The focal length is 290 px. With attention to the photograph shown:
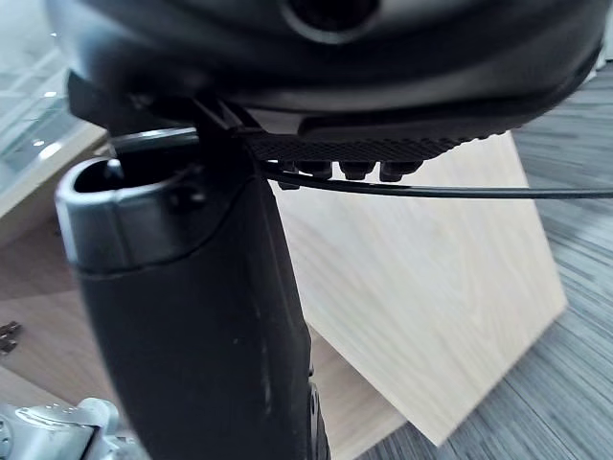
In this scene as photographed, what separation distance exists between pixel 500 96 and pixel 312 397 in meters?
0.086

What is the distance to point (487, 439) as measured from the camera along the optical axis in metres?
0.581

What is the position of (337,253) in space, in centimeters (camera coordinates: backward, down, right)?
(-48.7, 3.2, 4.3)

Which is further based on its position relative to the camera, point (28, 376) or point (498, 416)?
point (498, 416)

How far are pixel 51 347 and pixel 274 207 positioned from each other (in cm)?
72.5

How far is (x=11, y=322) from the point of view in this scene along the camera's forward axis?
0.515m

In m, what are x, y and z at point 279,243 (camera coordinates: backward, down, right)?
(-0.069, 0.002, -0.008)

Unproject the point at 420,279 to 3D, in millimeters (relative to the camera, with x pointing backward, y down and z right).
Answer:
(-546, 84, 204)

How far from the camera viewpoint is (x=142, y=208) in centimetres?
4.7

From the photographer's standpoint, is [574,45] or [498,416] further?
[498,416]

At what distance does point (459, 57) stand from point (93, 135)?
41.6cm

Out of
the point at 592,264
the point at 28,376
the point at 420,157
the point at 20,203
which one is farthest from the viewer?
the point at 592,264

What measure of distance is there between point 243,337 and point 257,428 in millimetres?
20

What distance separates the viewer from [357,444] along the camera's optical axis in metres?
0.707

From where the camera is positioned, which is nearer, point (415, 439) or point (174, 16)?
point (174, 16)

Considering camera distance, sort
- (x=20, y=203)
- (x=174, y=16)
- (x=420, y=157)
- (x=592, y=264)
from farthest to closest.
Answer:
(x=592, y=264) > (x=20, y=203) > (x=420, y=157) > (x=174, y=16)

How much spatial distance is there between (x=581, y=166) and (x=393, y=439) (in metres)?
0.994

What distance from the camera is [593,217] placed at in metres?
0.776

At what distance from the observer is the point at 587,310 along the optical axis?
63.1 centimetres

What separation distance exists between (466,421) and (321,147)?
2.530 ft

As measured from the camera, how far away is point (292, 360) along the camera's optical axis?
0.067 m

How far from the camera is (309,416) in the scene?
0.077 meters

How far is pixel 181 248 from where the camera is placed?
1.94 inches
